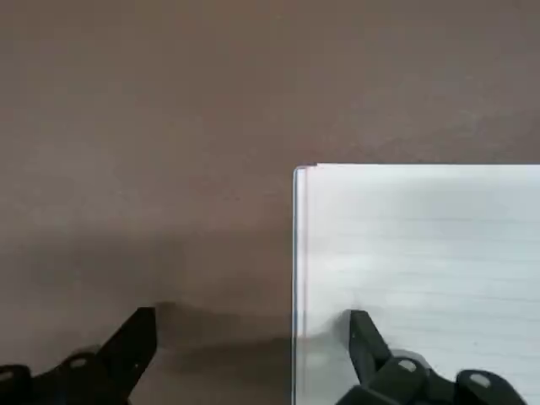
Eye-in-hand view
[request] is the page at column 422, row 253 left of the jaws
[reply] no
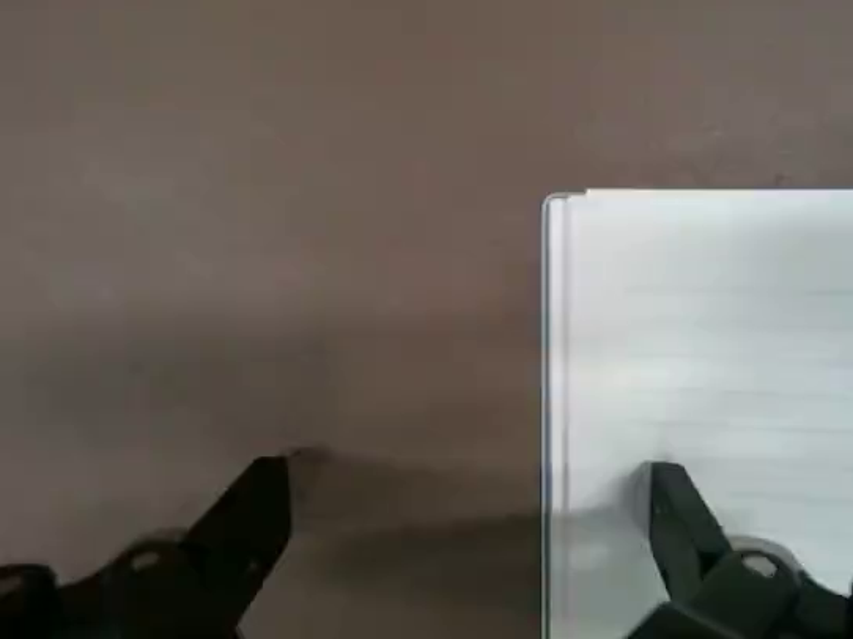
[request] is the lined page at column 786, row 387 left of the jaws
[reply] no
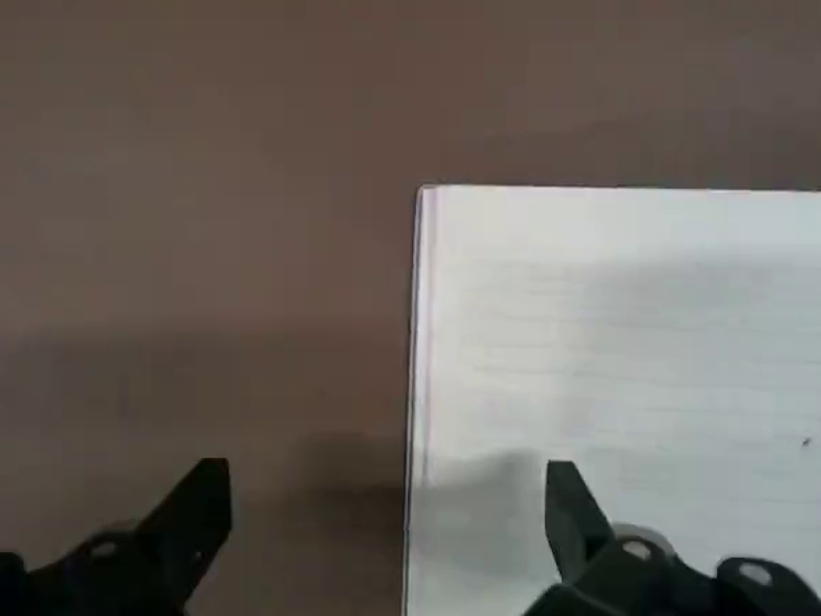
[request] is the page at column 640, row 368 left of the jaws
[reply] no
